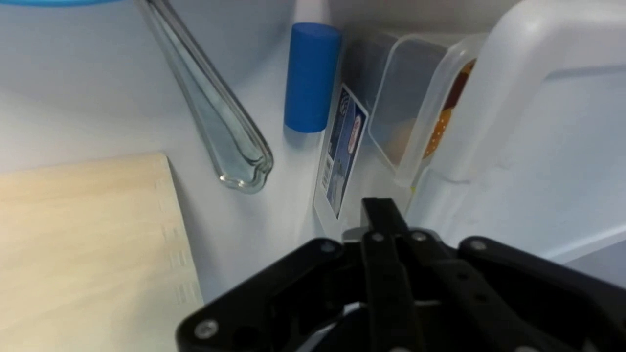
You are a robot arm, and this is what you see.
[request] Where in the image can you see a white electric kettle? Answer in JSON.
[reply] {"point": null}
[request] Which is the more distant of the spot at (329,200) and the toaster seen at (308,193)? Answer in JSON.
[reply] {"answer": null}
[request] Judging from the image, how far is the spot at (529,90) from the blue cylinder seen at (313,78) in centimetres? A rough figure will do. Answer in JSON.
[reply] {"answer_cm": 12}
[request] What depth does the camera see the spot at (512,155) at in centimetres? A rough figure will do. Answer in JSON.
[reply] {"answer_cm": 18}
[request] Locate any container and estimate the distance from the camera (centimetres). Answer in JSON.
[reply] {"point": [411, 98], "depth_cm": 17}
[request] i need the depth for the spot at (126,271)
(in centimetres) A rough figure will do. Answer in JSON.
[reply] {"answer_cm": 15}
